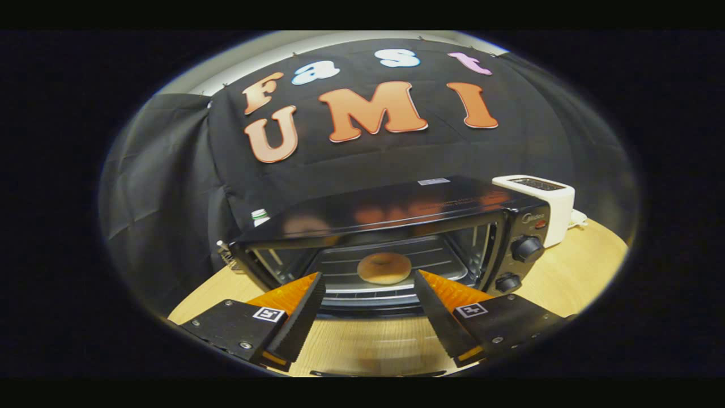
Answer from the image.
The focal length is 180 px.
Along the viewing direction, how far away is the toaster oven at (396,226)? 16.3 cm
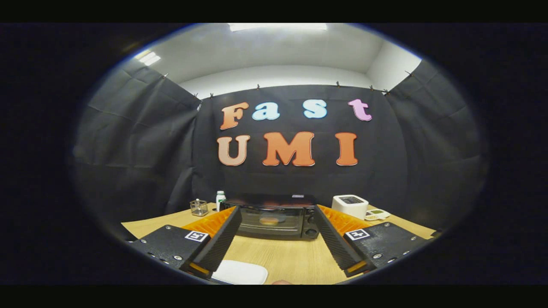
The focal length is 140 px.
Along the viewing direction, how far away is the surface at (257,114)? 91.8 cm
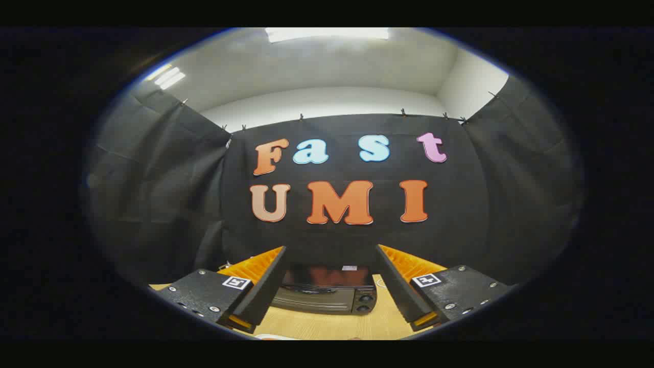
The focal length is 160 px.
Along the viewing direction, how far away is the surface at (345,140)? 83.4 cm
